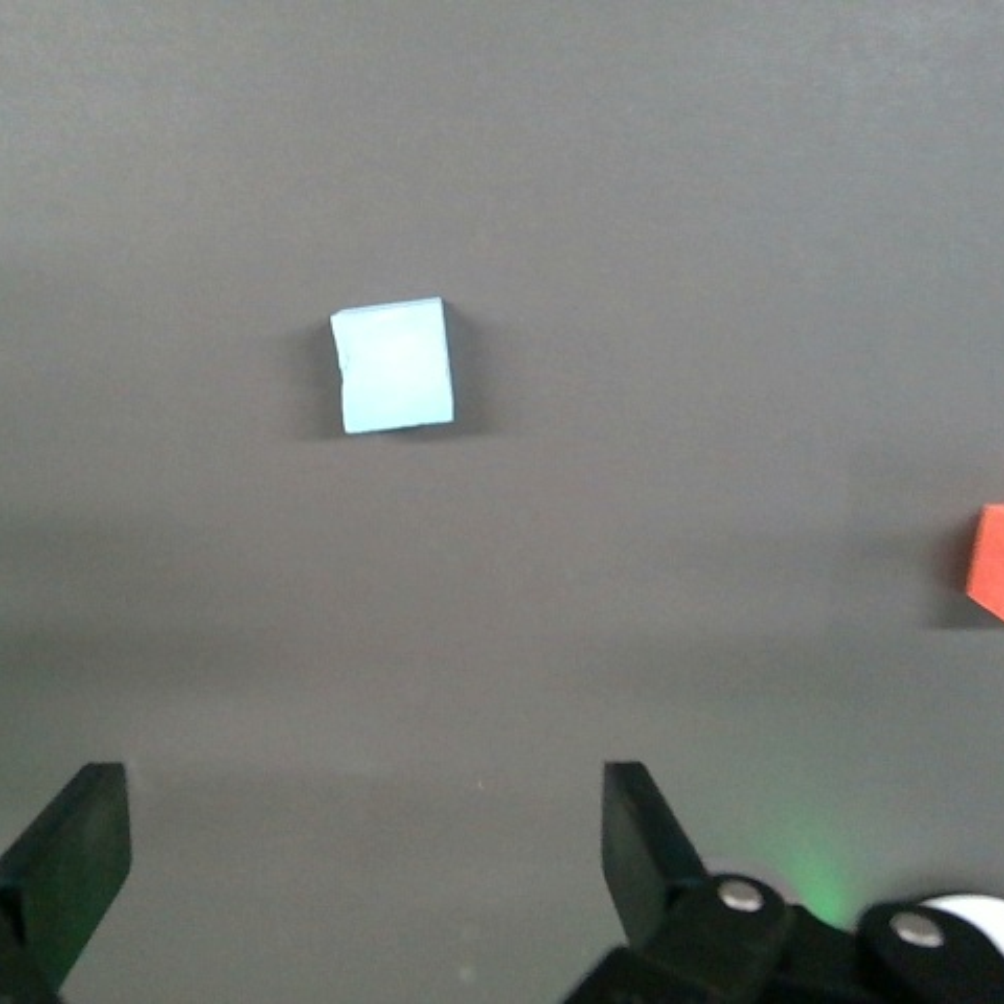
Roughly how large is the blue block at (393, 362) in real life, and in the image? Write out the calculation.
Actual span ≈ 6.5 cm
Edge pixels: (386, 303), (401, 428)
Span in the image = √((401 - 386)² + (428 - 303)²) = 126 px
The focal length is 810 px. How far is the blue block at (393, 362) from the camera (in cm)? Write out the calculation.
Distance = focal length · actual span / span in the image = 810 · 6.5 / 126 = 41.8 cm
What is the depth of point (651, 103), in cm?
43.7
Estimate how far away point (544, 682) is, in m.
0.542
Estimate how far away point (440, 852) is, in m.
0.584
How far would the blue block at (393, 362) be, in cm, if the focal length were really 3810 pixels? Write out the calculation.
Distance = focal length · actual span / span in the image = 3810 · 6.5 / 126 = 196.5 cm
